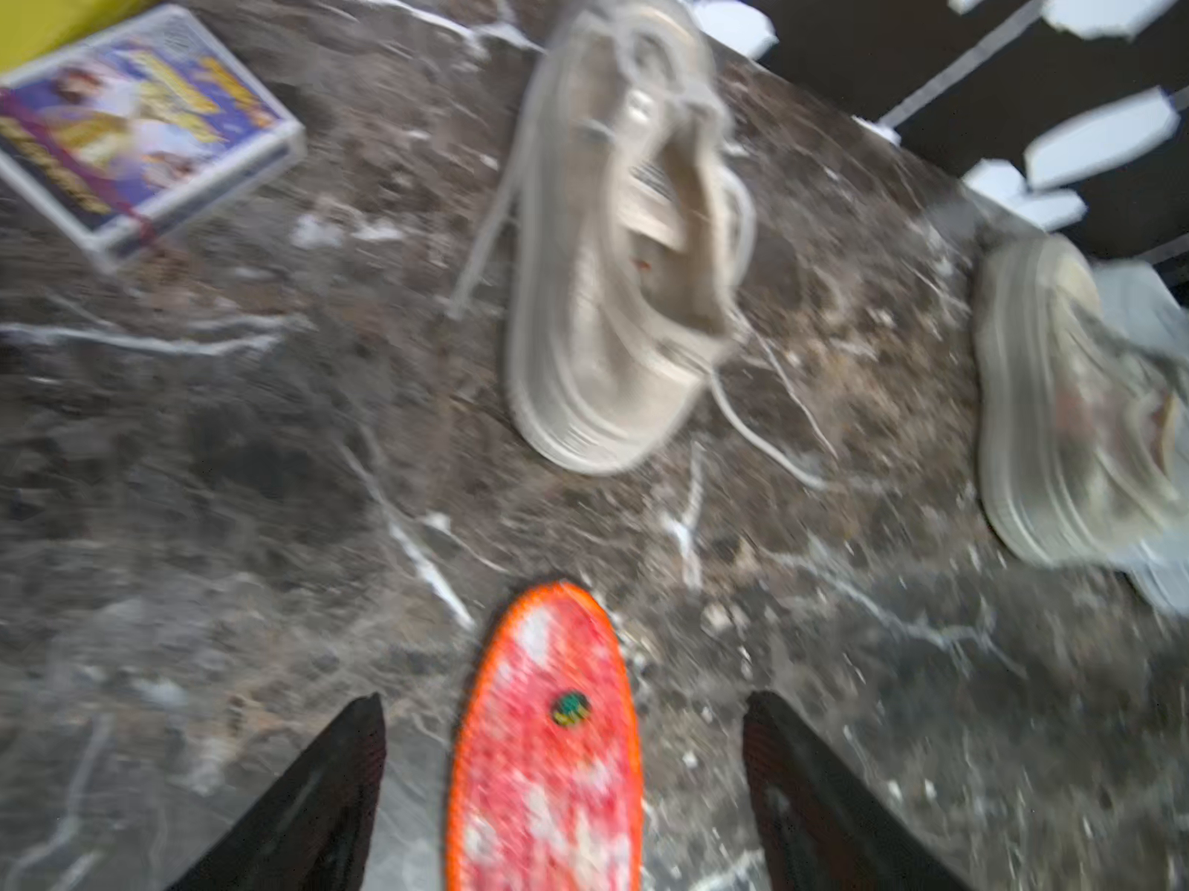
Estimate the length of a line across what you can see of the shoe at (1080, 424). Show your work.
True size ≈ 23.8 cm
Endpoints: (1066, 239), (1091, 562)
Size in the image = √((1091 − 1066)² + (562 − 239)²) = 324 px
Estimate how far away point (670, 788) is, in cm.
21.6
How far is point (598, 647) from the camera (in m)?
0.210
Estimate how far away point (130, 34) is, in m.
0.185
